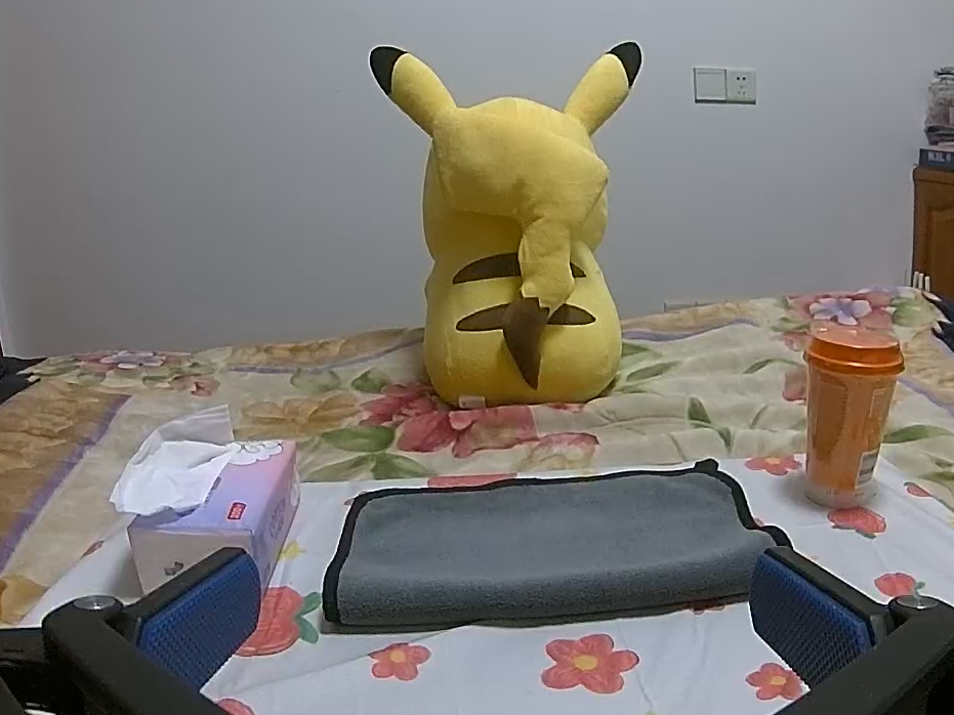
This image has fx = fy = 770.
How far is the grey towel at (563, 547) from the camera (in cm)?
51.0
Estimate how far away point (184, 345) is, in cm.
181.4
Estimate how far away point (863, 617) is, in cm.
9.9
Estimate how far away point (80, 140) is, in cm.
162.3
